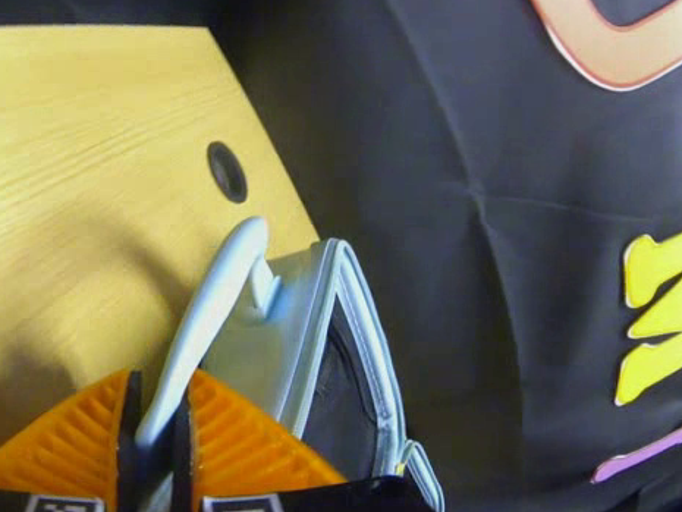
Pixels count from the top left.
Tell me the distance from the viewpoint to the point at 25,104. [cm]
roughly 14.8 cm
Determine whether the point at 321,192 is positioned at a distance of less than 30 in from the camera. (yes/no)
yes
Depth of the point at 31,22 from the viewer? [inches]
roughly 14.3 in
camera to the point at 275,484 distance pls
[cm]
roughly 8.9 cm
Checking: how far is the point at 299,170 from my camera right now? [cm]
roughly 44.9 cm
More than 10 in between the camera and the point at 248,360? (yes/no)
no
